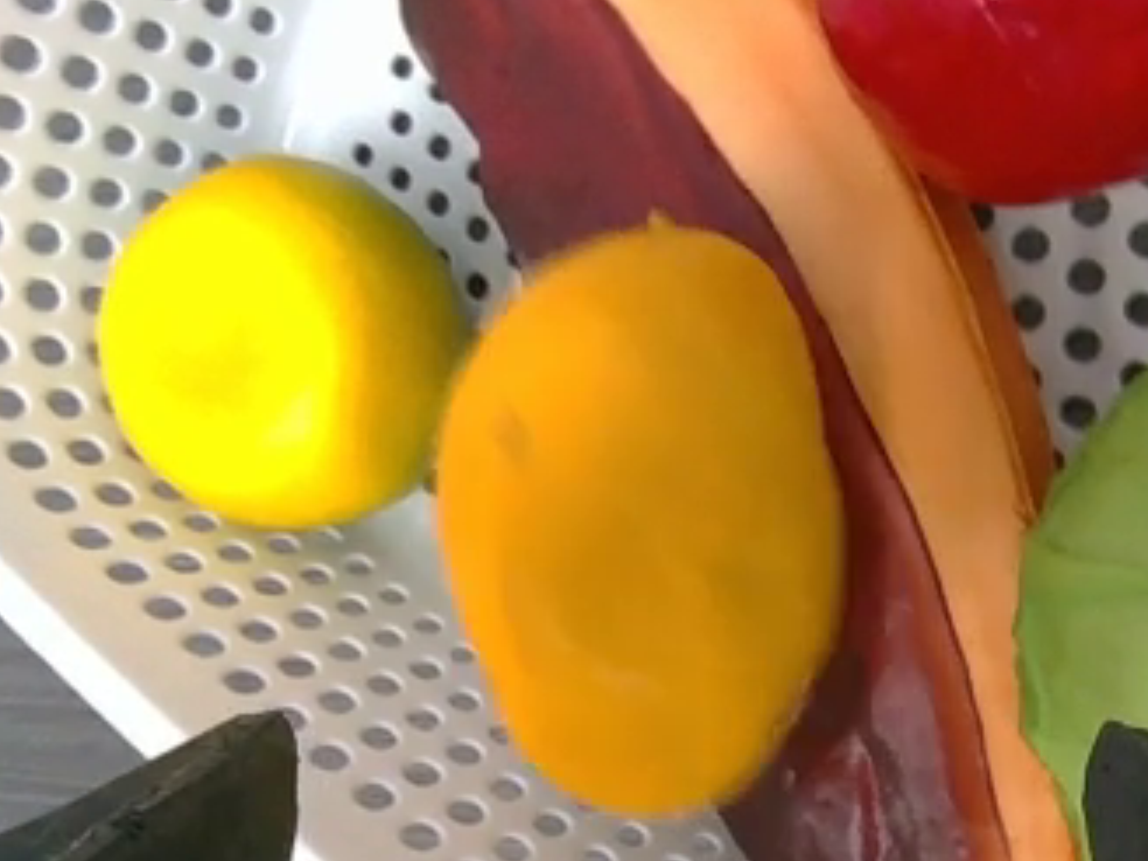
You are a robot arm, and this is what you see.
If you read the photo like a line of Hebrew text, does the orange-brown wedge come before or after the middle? before
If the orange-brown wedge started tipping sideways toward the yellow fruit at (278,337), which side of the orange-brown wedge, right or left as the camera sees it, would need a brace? left
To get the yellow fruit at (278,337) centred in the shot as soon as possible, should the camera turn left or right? left
